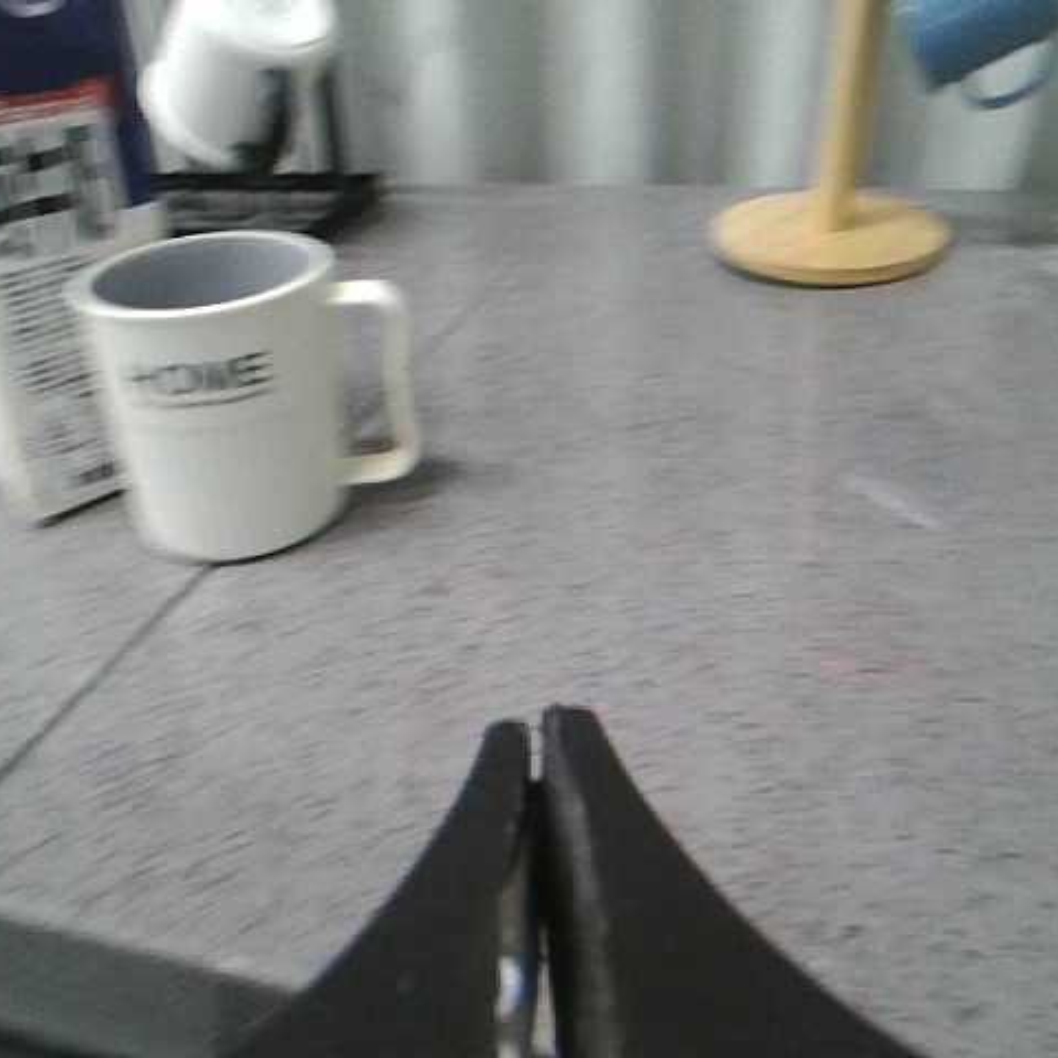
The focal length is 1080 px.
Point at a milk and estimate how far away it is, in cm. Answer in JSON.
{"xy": [20, 287], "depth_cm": 37.8}
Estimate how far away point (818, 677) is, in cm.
30.9
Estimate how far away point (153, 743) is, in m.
0.304
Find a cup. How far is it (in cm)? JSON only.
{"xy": [228, 400], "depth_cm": 34.6}
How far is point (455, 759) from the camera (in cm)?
29.0
